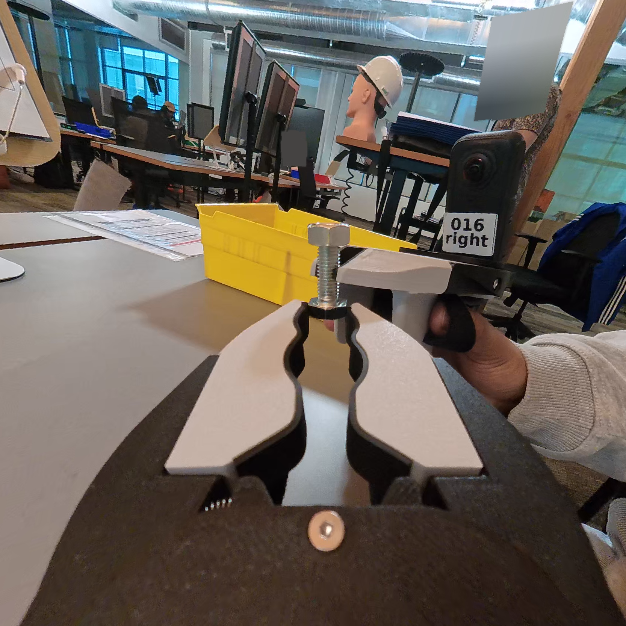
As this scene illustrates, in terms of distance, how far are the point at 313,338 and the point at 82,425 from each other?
22.5 centimetres

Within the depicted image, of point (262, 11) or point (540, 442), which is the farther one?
point (262, 11)

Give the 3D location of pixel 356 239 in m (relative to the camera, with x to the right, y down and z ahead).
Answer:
(0.081, -0.130, 0.540)

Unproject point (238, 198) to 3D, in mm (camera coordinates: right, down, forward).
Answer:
(-781, -1225, 3346)

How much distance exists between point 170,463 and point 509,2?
5.02 m

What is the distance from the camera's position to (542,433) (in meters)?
0.21

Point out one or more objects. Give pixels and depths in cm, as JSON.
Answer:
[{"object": "desk", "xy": [88, 334], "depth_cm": 29.3}]

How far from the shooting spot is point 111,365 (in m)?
0.26

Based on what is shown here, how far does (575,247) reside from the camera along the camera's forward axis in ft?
6.59

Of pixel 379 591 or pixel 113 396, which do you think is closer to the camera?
pixel 379 591

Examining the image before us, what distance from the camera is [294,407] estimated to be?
7.6cm

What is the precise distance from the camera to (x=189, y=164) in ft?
7.80

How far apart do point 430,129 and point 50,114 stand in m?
1.54

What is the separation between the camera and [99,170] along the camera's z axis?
231.8 centimetres

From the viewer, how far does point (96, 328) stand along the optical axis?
0.30m

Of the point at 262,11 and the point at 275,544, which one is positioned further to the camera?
the point at 262,11

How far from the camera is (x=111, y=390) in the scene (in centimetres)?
23.8

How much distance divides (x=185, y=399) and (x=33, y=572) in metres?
0.14
